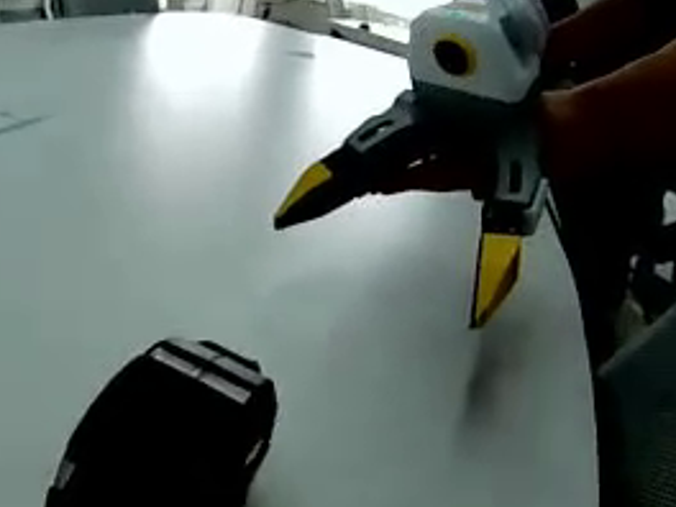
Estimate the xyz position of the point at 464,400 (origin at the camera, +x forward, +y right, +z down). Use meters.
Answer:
(0.306, 0.077, 0.083)

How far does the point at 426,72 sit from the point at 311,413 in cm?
20.7

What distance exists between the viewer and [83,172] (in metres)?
0.42

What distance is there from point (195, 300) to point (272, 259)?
3.15 inches

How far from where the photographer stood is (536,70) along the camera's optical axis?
12.00 inches

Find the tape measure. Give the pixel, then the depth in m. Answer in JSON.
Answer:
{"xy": [160, 464], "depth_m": 0.127}

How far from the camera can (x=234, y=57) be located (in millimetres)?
1035

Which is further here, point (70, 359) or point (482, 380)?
point (482, 380)

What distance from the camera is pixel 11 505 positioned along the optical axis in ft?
0.53

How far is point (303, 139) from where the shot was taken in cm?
64.2

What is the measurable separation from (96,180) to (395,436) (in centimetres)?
30.9

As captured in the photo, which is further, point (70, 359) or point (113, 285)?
point (113, 285)

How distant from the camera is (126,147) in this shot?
0.48 metres

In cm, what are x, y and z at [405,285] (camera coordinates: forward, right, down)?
(40.1, 5.1, 2.3)

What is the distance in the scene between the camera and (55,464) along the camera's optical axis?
184 millimetres

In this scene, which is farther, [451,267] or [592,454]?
[451,267]

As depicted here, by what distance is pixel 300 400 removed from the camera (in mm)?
264

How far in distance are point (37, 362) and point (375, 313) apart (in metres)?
0.21
